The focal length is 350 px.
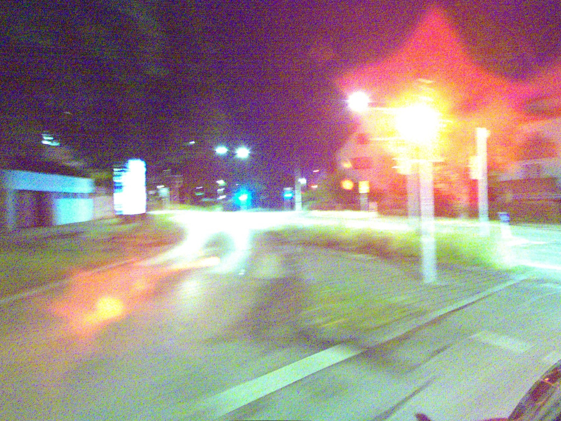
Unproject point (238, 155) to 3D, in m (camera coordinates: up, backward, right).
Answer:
(10.11, -66.40, -8.01)

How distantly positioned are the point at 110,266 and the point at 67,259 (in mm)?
923

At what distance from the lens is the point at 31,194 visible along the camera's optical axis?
24046mm

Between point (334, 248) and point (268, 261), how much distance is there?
3233 millimetres

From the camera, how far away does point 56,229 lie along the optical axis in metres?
19.9

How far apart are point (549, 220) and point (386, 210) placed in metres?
12.5

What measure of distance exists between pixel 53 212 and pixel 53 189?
1.56m

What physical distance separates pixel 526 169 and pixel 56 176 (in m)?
38.0

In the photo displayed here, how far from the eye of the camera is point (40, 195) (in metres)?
24.1

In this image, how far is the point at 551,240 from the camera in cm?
1384

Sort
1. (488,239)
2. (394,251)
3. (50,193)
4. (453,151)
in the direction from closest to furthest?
(488,239)
(394,251)
(453,151)
(50,193)

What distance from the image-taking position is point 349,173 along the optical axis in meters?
42.2

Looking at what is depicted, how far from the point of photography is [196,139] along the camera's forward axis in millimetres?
15766

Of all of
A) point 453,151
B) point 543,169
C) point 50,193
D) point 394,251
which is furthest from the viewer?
point 543,169

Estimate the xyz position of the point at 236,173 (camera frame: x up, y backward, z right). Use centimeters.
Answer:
(709, -6878, -878)

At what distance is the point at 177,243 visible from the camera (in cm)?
1225

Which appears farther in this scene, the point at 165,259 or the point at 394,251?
the point at 394,251

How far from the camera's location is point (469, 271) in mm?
7912

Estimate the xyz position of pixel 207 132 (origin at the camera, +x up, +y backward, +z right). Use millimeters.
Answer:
(3211, -14744, -3146)

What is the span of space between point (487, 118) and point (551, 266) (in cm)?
1391

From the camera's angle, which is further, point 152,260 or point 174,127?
point 174,127

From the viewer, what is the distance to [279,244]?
12074 millimetres

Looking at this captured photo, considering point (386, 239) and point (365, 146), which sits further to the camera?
point (365, 146)
